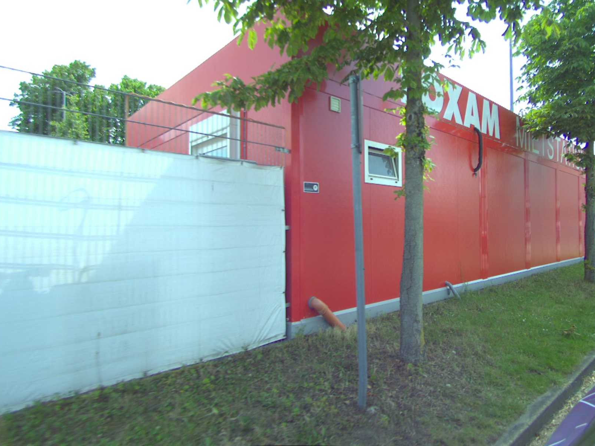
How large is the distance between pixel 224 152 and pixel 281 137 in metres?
0.92

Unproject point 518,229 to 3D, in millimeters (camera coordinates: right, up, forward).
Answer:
(4929, -127, 8262)

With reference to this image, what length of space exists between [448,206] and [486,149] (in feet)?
6.16

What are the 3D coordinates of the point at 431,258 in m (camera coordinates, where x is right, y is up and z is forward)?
(2.10, -0.54, 5.82)

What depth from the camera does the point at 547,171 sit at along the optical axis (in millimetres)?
9581

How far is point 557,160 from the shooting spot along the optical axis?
396 inches

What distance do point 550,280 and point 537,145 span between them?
131 inches

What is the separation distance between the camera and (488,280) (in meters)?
7.09

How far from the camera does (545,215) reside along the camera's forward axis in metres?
9.47

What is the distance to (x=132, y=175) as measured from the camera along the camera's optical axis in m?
2.90

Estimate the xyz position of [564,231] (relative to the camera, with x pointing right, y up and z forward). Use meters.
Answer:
(7.56, -0.24, 10.49)

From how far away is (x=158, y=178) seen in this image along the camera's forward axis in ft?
9.96

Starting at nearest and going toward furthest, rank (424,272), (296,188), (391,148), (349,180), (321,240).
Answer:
(391,148) < (296,188) < (321,240) < (349,180) < (424,272)

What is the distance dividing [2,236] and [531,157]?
10057 millimetres

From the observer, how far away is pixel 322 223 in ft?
13.3

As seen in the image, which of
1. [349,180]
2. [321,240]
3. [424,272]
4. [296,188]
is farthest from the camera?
[424,272]

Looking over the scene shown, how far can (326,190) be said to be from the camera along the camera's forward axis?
4.33 meters

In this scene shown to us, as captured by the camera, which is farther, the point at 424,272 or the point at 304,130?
the point at 424,272

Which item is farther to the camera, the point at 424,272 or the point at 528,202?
the point at 528,202

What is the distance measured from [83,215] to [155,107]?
0.99 m

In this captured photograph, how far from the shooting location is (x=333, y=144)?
4414 millimetres

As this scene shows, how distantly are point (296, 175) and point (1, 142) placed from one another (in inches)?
98.6

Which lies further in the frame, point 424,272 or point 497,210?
point 497,210
